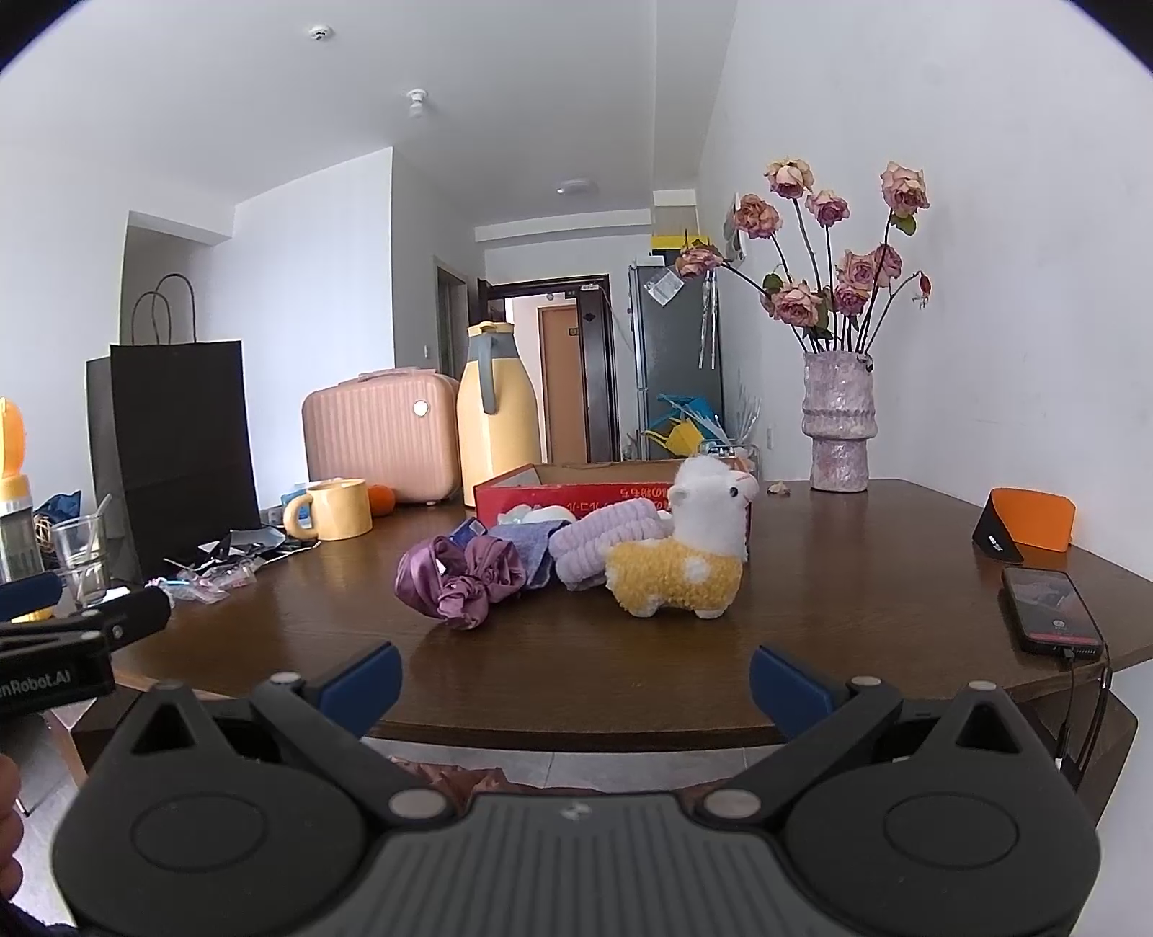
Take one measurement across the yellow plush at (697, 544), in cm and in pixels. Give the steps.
Actual span ≈ 13.5 cm
Edges: (636, 615), (754, 479)
Apparent span = sqrt((754 - 636)^2 + (615 - 479)^2) = 180 px
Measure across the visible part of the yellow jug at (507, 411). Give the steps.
Actual span ≈ 13.3 cm
Edges: (458, 416), (537, 409)
Apparent span = sqrt((537 - 458)^2 + (416 - 409)^2) = 79 px
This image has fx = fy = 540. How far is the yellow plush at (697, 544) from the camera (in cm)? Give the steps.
Depth = focal length * actual span / apparent span = 540 * 13.5 / 180 = 40.5 cm
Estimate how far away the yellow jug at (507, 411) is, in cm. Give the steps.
Depth = focal length * actual span / apparent span = 540 * 13.3 / 79 = 90.9 cm
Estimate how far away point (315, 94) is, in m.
1.91
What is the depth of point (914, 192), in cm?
54.3
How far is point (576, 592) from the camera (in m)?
0.47
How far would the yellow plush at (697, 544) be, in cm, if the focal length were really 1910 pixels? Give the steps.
Depth = focal length * actual span / apparent span = 1910 * 13.5 / 180 = 143.2 cm
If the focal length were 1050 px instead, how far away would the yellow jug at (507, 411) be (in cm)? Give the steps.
Depth = focal length * actual span / apparent span = 1050 * 13.3 / 79 = 176.8 cm
